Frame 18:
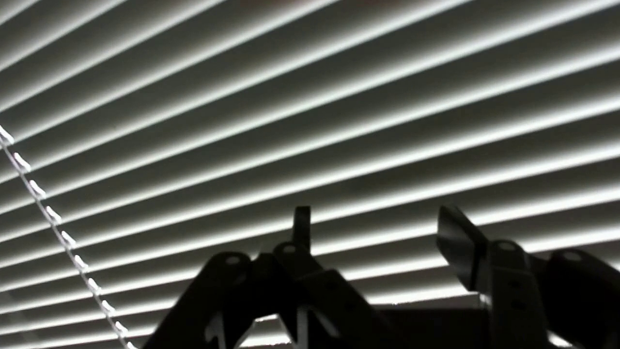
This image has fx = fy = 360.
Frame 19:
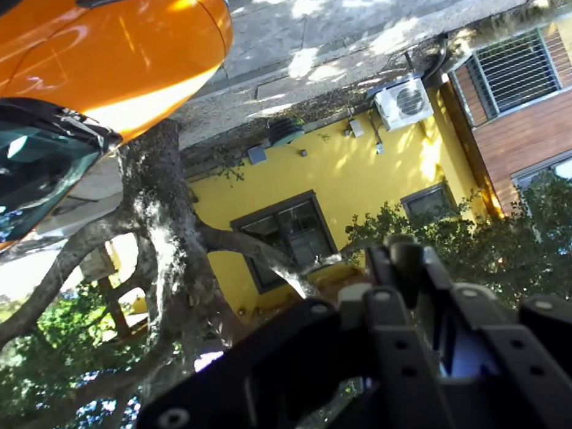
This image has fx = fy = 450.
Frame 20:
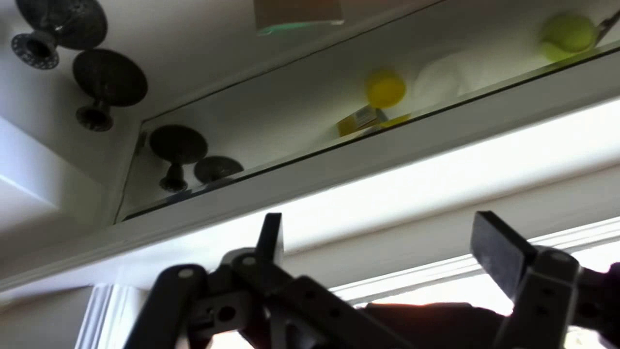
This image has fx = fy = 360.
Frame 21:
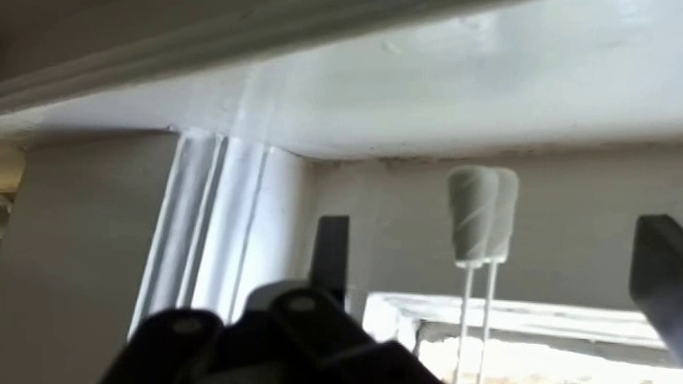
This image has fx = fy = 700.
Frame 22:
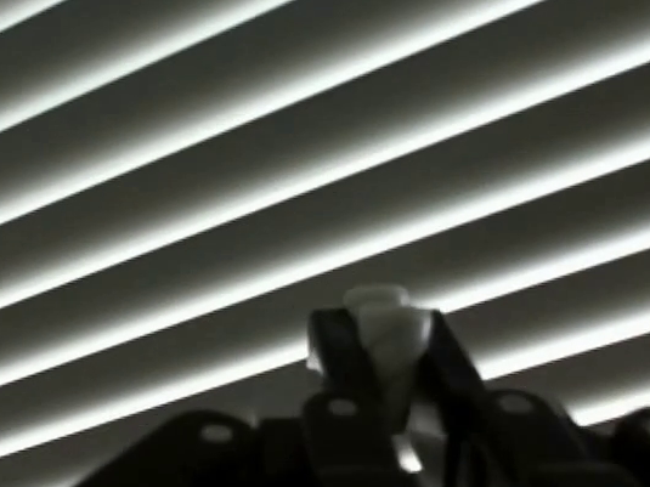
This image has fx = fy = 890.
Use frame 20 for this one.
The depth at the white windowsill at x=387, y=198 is 316 millimetres.
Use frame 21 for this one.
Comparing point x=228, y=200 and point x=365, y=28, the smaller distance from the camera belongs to point x=365, y=28.
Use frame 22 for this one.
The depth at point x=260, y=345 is 369 millimetres.
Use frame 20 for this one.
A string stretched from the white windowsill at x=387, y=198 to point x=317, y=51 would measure 302 millimetres.
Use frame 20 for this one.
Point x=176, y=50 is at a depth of 479 millimetres.
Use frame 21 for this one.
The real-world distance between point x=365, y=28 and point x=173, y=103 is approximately 101 millimetres.
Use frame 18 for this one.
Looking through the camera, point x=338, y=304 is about 88 millimetres away.
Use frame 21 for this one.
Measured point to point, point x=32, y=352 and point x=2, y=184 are 152 millimetres apart.
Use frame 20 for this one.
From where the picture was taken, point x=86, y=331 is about 349 millimetres away.
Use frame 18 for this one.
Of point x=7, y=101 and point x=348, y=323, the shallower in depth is point x=348, y=323.
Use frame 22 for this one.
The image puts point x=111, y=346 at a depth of 372 millimetres.
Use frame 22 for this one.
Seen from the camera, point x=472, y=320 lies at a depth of 357 millimetres.
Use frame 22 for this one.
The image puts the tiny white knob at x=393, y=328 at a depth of 160 millimetres.
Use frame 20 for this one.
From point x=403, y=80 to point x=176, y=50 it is 334 millimetres.
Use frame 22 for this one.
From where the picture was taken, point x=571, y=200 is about 338 millimetres away.
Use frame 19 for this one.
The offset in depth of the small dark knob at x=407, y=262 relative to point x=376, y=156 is -6582 millimetres.
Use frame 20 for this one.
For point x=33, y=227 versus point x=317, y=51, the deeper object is point x=317, y=51.
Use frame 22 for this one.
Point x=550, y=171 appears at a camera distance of 334 millimetres.
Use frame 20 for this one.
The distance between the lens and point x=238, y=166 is 671 millimetres.
